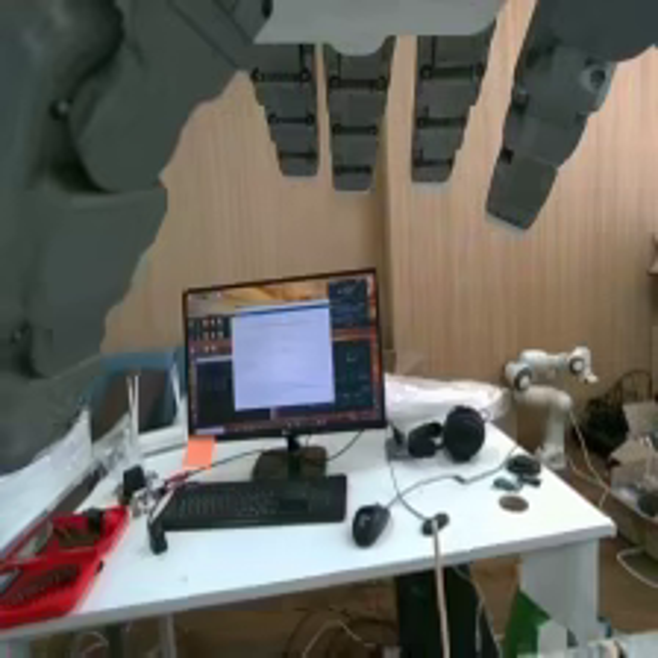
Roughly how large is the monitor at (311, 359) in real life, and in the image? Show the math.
Real span ≈ 52.0 cm
Opposite edges: (189, 366), (379, 356)
Span in the image = √((379 - 189)² + (366 - 356)²) = 190 px
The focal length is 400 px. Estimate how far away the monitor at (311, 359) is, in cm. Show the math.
Distance from the camera = focal length × real span / span in the image = 400 × 52.0 / 190 = 109.5 cm
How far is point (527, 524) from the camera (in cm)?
79.5
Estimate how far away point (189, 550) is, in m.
0.824
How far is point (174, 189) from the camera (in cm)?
267.0
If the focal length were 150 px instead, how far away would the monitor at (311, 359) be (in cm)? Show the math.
Distance from the camera = focal length × real span / span in the image = 150 × 52.0 / 190 = 41.1 cm
